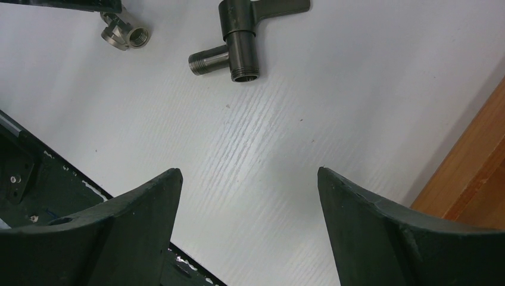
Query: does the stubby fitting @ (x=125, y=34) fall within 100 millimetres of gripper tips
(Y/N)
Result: N
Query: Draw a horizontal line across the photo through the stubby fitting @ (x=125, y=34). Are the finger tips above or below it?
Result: below
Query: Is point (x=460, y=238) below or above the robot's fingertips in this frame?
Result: below
